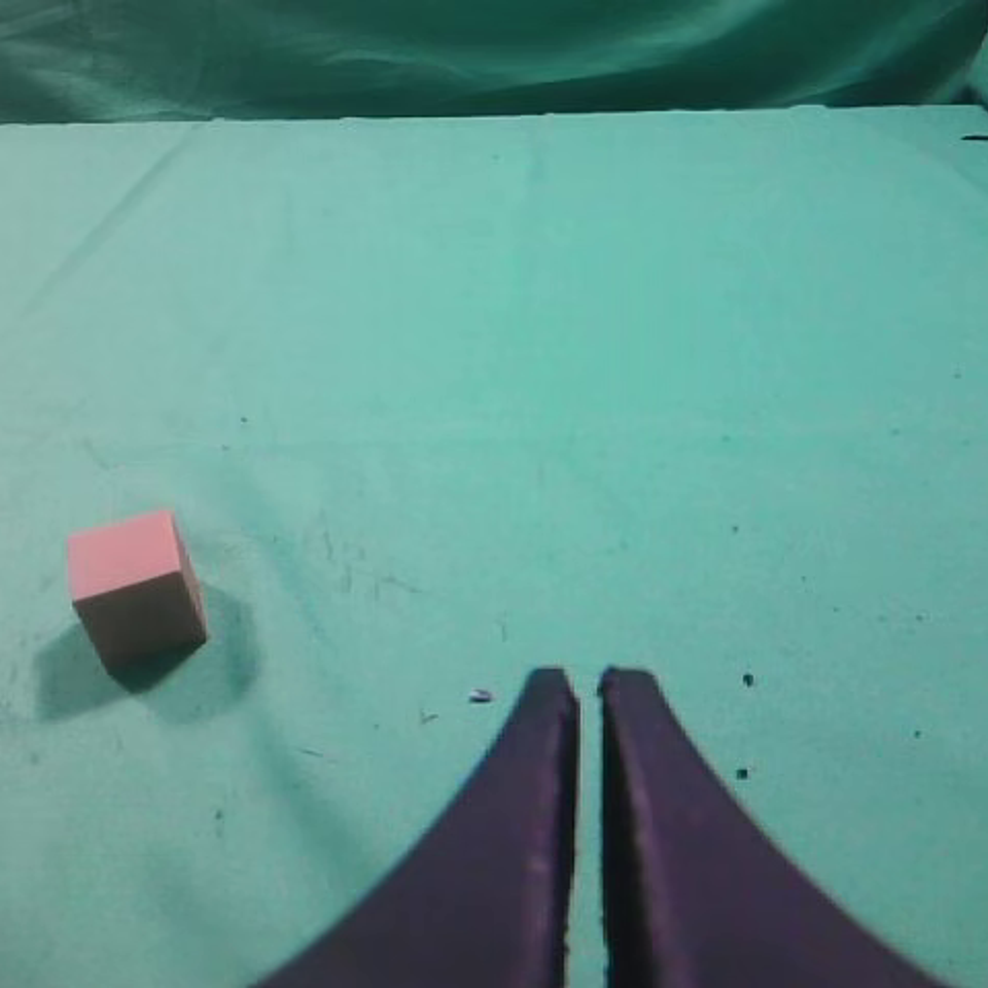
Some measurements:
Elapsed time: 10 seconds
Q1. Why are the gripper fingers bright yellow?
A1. The gripper fingers are not bright yellow; they are a dark, purplish colour.

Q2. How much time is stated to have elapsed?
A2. The stated elapsed time is 10 seconds.

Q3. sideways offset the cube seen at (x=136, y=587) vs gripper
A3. left by 12.5 cm

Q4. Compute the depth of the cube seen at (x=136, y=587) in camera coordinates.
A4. about 29.1 cm

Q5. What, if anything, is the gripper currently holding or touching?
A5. The gripper is not holding or touching any object.

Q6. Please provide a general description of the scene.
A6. A pink cube rests on the left side of a surface covered in light green material, which bears small dark specks and faint creases. Two dark gripper fingers extend into view from the bottom edge. A darker green, draped material is visible along the top.

